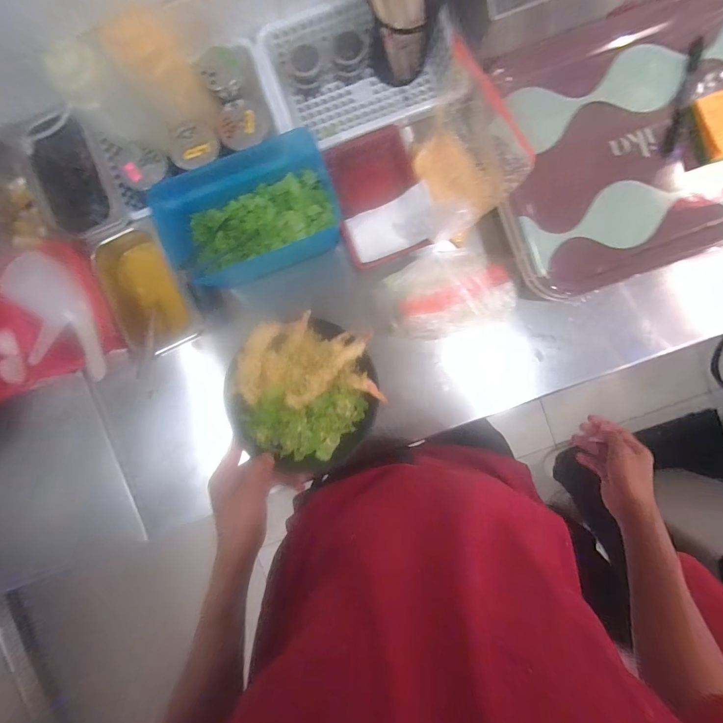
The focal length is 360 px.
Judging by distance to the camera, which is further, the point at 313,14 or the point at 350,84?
the point at 350,84

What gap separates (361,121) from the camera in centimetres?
51.9

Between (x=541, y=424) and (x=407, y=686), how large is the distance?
3.284ft

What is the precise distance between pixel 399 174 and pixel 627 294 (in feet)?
1.237

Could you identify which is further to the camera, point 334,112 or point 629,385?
point 629,385

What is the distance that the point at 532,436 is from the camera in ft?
4.261

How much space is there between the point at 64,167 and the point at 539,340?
0.742 metres

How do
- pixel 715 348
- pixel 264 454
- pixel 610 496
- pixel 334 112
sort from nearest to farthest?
pixel 264 454 < pixel 610 496 < pixel 334 112 < pixel 715 348

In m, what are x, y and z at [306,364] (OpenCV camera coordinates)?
(-0.068, 0.003, 0.438)

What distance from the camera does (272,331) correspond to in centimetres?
42.8

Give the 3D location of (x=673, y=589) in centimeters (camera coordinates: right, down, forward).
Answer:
(33.2, 24.3, 38.1)

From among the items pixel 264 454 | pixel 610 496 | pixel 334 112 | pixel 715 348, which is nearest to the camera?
pixel 264 454

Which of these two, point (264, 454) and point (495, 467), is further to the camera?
point (495, 467)

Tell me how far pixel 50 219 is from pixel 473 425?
72.3 cm

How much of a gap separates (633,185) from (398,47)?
350 millimetres

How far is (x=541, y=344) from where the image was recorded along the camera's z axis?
0.538 metres

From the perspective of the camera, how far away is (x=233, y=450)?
0.417 m

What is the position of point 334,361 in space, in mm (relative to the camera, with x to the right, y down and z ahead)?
(-33, 0, 429)

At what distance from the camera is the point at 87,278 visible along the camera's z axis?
45.8 centimetres

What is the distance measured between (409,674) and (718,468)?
1.477 metres

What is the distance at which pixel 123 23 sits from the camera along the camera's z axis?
363 millimetres

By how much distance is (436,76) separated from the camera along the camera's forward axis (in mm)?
510

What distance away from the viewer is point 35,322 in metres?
0.455
